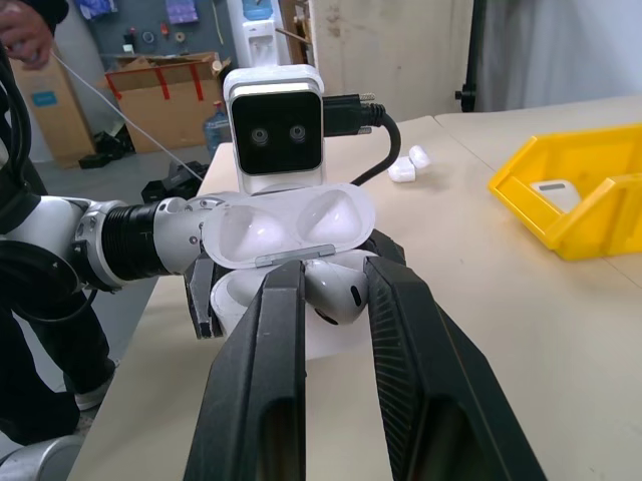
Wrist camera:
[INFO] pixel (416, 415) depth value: 60 millimeters
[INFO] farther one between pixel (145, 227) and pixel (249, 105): pixel (145, 227)
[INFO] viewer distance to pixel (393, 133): 213 millimeters
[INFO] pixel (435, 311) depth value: 72 millimeters
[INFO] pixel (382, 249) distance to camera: 143 millimeters
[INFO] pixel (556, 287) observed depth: 311 millimeters
